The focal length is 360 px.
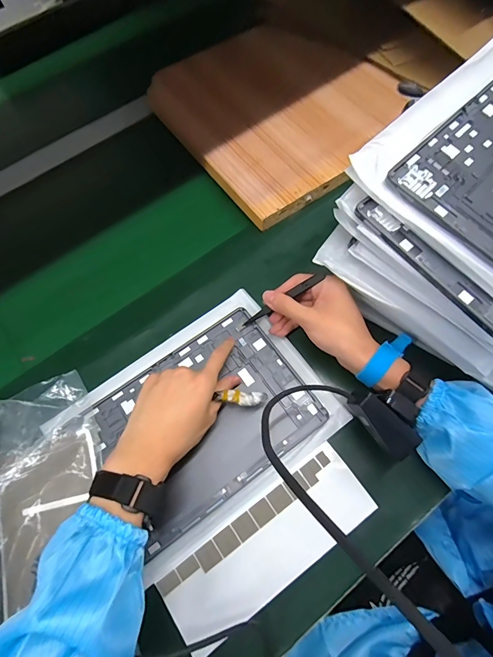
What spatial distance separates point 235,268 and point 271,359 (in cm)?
14.2

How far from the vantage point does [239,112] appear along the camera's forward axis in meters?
0.553

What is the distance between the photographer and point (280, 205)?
1.561 ft

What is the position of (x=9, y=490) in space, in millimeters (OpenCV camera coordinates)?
(-240, 164, 362)

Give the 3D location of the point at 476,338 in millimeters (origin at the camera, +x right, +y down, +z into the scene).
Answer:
(211, 9, 328)

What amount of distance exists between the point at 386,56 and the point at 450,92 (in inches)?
11.18

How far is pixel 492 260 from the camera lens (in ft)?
0.968

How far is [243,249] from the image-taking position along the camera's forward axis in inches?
19.29

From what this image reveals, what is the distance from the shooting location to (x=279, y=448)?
14.99 inches

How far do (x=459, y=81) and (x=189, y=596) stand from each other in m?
0.587

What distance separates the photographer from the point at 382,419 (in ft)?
1.101

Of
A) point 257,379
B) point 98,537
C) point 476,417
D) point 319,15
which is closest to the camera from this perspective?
point 98,537

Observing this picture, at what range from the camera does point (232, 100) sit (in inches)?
22.24

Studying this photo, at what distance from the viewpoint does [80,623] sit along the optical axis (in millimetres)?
226

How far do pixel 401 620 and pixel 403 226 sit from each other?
44.2 centimetres

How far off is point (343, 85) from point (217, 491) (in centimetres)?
61.3

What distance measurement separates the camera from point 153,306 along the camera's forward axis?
0.461m

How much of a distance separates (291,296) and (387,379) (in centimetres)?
13.1

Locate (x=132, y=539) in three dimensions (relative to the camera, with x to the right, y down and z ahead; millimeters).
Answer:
(-87, 161, 273)

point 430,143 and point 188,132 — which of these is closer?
point 430,143

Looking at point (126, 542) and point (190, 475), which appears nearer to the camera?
point (126, 542)

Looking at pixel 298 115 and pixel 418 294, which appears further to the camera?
pixel 298 115

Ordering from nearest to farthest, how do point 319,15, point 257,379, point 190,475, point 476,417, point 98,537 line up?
1. point 98,537
2. point 476,417
3. point 190,475
4. point 257,379
5. point 319,15
